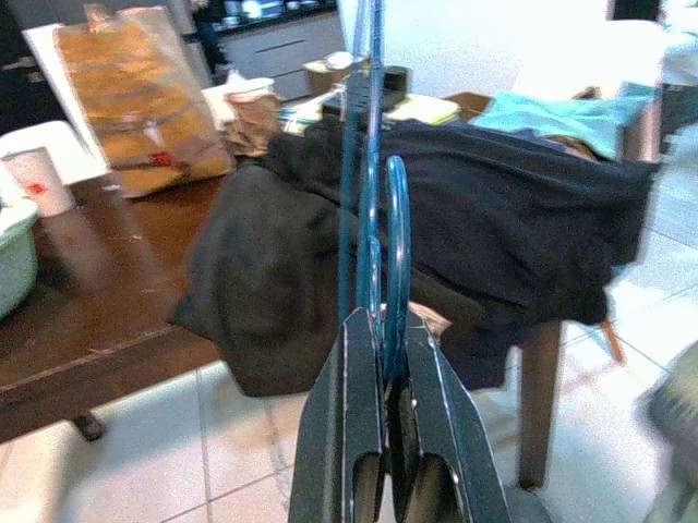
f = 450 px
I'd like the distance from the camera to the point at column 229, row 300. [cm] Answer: 45.2 cm
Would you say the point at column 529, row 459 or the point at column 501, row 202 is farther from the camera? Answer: the point at column 529, row 459
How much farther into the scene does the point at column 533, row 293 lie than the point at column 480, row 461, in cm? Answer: 41.1 cm
